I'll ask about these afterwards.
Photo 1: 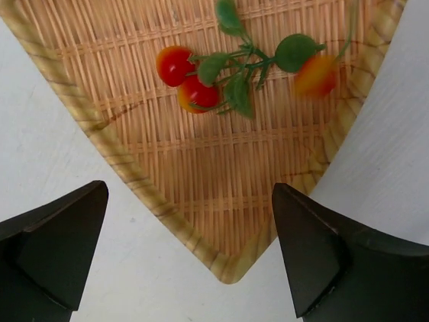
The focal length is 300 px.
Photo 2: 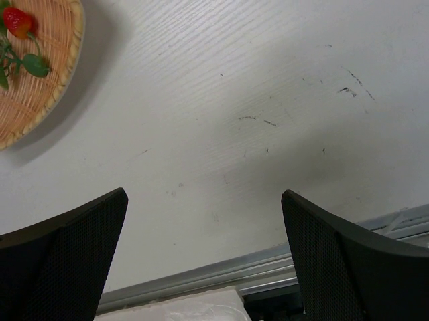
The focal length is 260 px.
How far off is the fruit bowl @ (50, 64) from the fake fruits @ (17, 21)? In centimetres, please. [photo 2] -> 4.1
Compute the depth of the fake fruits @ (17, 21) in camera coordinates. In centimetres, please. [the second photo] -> 23.7
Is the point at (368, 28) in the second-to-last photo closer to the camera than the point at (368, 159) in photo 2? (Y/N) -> Y
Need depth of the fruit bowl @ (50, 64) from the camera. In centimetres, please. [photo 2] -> 25.2
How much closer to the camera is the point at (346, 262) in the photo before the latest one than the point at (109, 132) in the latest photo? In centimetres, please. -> 20.4
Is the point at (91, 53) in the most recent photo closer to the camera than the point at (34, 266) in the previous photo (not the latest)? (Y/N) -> N
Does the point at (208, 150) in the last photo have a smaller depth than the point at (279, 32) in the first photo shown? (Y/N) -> N
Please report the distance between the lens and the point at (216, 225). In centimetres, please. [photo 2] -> 29.4
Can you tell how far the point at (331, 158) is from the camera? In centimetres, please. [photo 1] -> 17.5
